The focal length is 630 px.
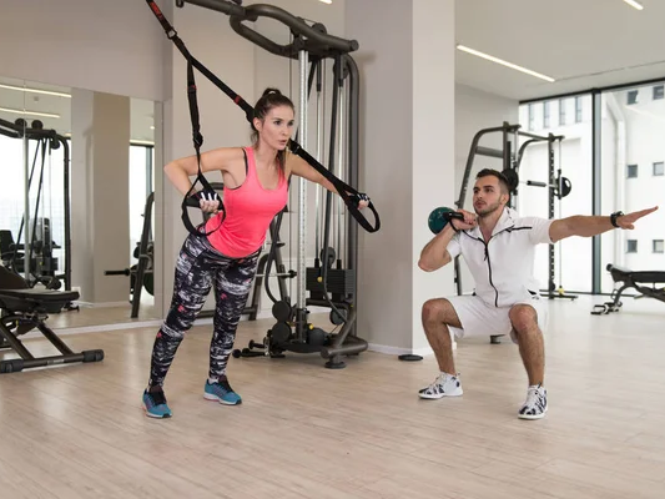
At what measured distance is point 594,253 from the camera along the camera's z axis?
854 cm

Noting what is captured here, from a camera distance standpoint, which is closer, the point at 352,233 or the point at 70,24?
the point at 352,233

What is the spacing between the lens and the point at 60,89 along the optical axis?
4.86 metres

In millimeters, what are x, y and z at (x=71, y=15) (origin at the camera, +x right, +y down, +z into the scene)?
(-2012, -1806, 4888)

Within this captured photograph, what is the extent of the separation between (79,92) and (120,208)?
3.42 feet

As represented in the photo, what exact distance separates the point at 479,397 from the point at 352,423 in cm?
72

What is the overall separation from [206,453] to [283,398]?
30.4 inches

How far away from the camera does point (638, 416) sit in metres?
2.50

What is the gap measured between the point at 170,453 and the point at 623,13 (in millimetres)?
5619

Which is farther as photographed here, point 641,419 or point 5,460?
point 641,419

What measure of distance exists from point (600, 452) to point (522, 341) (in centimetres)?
56

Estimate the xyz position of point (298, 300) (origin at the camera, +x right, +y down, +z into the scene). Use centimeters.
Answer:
(-20, 30, 371)

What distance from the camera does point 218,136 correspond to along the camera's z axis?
5.51m

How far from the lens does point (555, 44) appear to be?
6.59 metres

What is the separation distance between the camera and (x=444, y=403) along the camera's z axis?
2.72 meters

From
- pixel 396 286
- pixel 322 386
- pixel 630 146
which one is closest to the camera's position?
pixel 322 386

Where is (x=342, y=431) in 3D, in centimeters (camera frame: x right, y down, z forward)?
(4, 68, 233)

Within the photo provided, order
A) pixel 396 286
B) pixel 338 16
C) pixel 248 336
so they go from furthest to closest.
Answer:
pixel 338 16 > pixel 248 336 > pixel 396 286

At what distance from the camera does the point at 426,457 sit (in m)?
2.03

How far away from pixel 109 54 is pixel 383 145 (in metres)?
2.56

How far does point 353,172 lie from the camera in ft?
13.1

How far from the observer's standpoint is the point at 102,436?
2.27 metres

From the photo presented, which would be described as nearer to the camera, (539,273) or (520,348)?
(520,348)
